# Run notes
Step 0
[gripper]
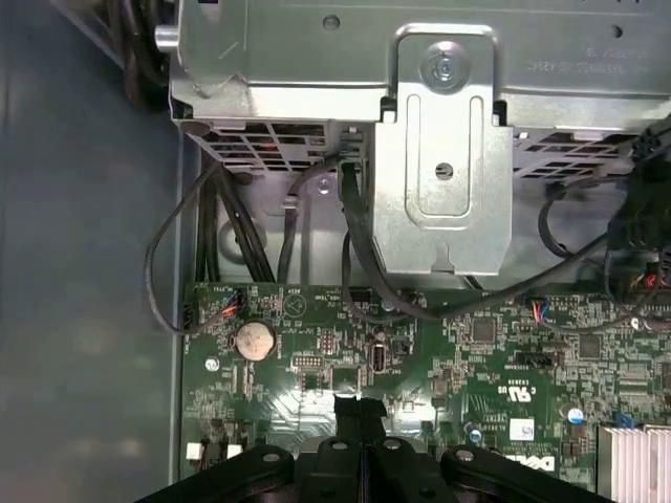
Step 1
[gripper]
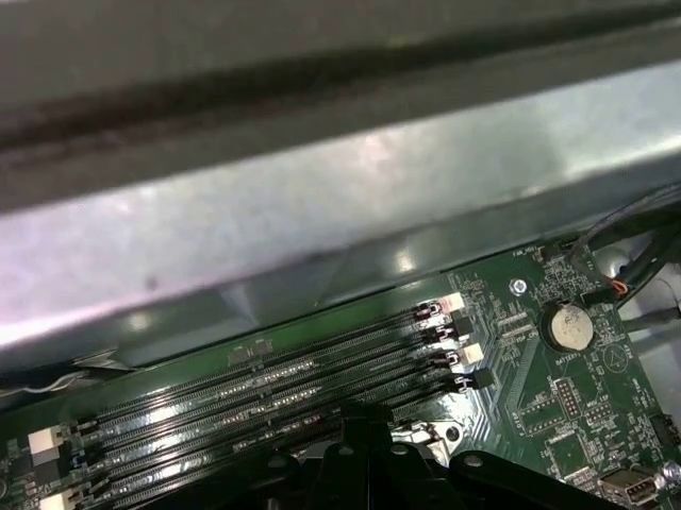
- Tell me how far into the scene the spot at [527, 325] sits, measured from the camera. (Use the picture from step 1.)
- About 0.186 meters
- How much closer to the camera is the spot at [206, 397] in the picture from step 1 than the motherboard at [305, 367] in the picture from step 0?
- 0.067 meters
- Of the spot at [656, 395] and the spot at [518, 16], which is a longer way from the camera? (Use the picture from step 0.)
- The spot at [656, 395]
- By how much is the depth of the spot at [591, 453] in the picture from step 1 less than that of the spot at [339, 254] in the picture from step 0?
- 0.063 meters
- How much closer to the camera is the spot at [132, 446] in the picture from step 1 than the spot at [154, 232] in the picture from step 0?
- 0.041 meters
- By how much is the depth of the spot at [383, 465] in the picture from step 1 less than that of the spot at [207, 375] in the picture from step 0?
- 0.125 meters
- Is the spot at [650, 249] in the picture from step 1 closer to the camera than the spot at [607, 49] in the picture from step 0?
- Nope
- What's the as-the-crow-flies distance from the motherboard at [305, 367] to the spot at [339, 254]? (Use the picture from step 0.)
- About 0.066 meters
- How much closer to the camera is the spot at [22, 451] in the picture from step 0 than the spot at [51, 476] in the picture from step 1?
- 0.022 meters
